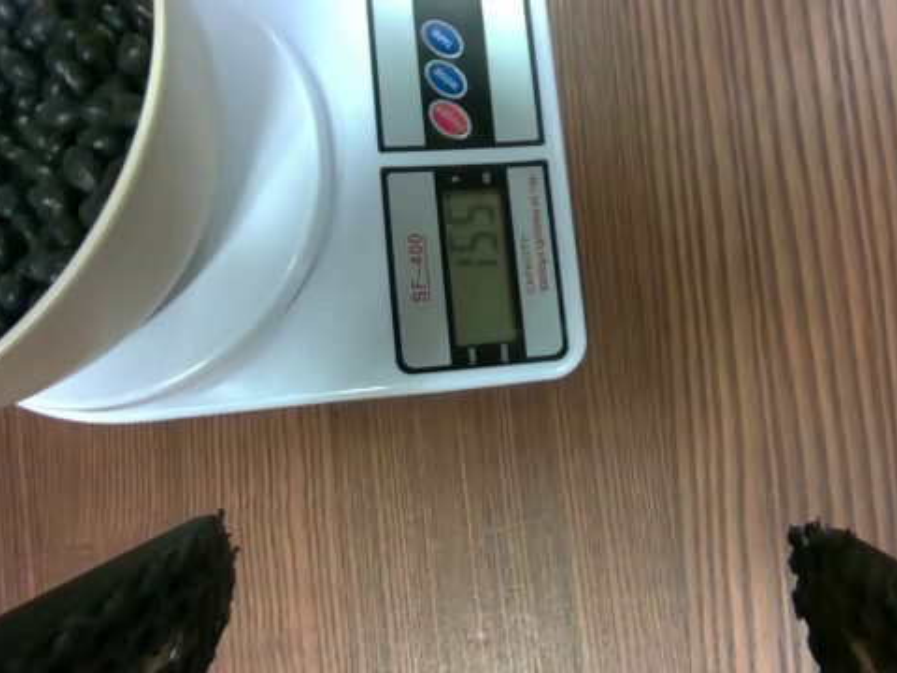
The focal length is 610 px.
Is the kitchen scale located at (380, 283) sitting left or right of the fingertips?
left
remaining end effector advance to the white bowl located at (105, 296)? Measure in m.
about 0.046 m
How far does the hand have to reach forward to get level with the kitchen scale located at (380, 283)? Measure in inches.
about 4.4 in
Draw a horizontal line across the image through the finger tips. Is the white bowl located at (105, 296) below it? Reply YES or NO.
NO
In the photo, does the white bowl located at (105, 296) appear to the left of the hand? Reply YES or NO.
YES
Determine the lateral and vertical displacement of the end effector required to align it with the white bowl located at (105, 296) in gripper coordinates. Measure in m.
0.088 m to the left / 0.025 m up
